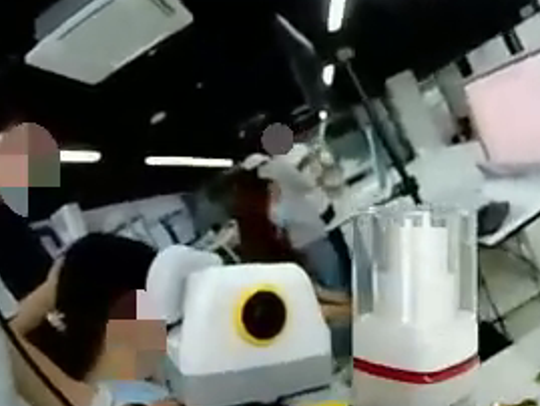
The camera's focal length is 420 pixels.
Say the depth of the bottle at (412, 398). approx. 0.09 metres
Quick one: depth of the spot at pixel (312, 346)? approx. 0.19 metres
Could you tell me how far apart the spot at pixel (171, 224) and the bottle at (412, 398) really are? approx. 5.56 metres
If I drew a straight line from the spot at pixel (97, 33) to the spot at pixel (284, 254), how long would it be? approx. 1.86 metres
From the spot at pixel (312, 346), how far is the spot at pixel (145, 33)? approx. 2.91 metres
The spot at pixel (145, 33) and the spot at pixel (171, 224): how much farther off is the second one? approx. 2.81 metres
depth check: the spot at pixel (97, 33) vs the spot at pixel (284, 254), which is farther the spot at pixel (97, 33)
